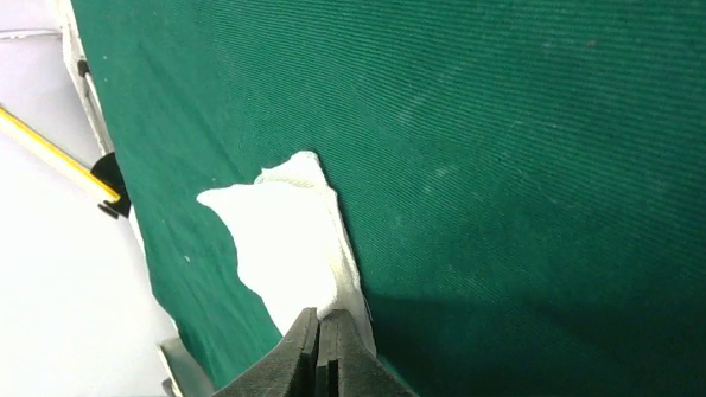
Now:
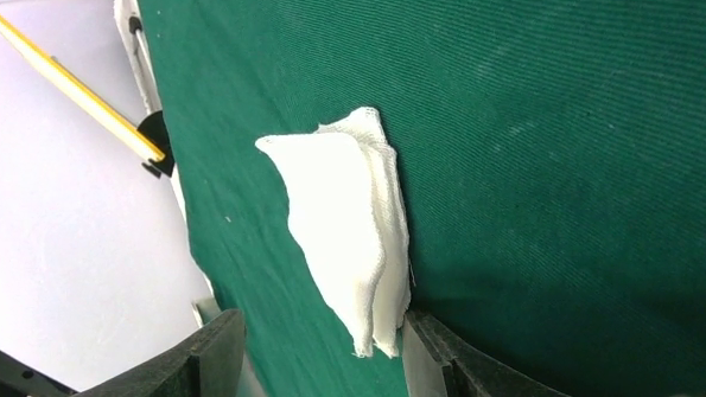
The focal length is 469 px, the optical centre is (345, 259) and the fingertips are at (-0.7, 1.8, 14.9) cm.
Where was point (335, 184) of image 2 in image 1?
[281, 225]
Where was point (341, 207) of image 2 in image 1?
[289, 248]
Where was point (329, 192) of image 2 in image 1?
[276, 233]
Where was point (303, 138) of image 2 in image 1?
[244, 188]
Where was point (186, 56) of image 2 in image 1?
[135, 99]
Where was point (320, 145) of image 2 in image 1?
[262, 194]
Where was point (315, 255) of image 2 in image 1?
[268, 294]
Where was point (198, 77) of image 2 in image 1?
[148, 120]
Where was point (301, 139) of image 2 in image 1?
[243, 190]
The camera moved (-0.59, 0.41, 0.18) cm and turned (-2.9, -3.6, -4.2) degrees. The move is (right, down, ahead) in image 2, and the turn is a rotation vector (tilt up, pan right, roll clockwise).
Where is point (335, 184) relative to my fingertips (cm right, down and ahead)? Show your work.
In image 1: (281, 225)
Lens distortion: small
Corrected for the turn = (281, 225) rotated by (2.9, 3.6, 4.2) degrees = (314, 198)
Parallax in x = 314 − 335 = -21 px
Pixels from centre = 314 − 345 = -31 px
Depth = (focal length × move right − pixels from centre × move ahead) / parallax = (469 × (-0.59) − (-31) × 0.18) / (-21) = (-276.71 − (-5.58)) / (-21) = -271.13 / (-21) = 12.9 cm
Right of the camera = (x − centre x) × depth / focal length = (335 − 345) × 12.9 / 469 = -0.3 cm
Down from the camera = (y − centre y) × depth / focal length = (184 − 259) × 12.9 / 469 = -2.1 cm
Offset = (right, down, depth) − fingertips = (-0.3, -2.1, 12.9) − (-0.7, 1.8, 14.9) = (0.4, -3.9, -2.0) cm
Between the fingers? no
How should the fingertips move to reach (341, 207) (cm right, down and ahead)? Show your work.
In image 1: (289, 248)
Lens distortion: small
Corrected for the turn = (289, 248) rotated by (2.9, 3.6, 4.2) degrees = (320, 221)
Parallax in x = 320 − 341 = -21 px
Pixels from centre = 320 − 345 = -25 px
Depth = (focal length × move right − pixels from centre × move ahead) / parallax = (469 × (-0.59) − (-25) × 0.18) / (-21) = (-276.71 − (-4.5)) / (-21) = -272.21 / (-21) = 13.0 cm
Right of the camera = (x − centre x) × depth / focal length = (341 − 345) × 13.0 / 469 = -0.1 cm
Down from the camera = (y − centre y) × depth / focal length = (207 − 259) × 13.0 / 469 = -1.4 cm
Offset = (right, down, depth) − fingertips = (-0.1, -1.4, 13.0) − (-0.7, 1.8, 14.9) = (0.6, -3.2, -1.9) cm
Between the fingers? no
